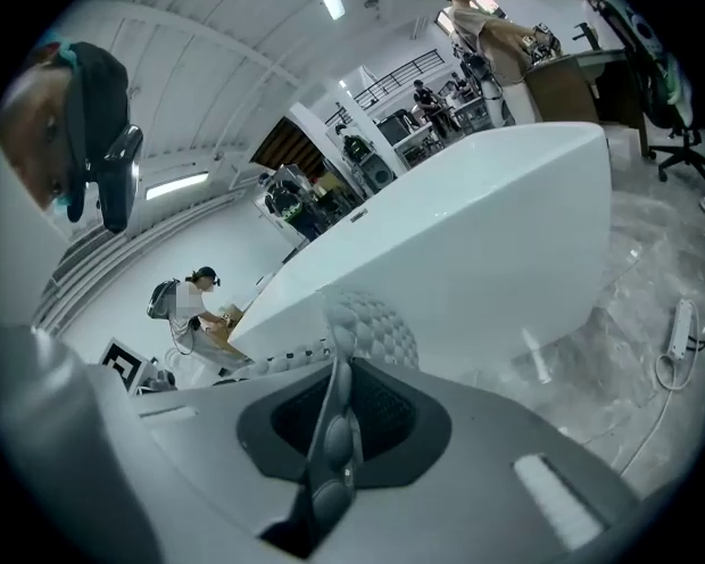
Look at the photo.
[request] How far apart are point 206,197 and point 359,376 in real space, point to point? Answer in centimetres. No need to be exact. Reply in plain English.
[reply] Measured point to point, point 206,197 and point 359,376 are 484 cm apart.
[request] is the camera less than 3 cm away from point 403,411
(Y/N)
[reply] N
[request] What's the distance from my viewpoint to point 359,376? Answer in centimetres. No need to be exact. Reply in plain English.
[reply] The range from the camera to point 359,376 is 9 cm.
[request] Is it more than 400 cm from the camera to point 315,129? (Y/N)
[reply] N
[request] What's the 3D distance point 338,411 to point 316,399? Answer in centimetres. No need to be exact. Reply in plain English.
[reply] The estimated distance from point 316,399 to point 338,411 is 2 cm.
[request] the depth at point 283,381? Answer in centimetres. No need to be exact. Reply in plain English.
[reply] The depth of point 283,381 is 8 cm.
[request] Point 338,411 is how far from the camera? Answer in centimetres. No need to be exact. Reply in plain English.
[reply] From the lens, point 338,411 is about 9 cm away.
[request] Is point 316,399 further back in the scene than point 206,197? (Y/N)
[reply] N
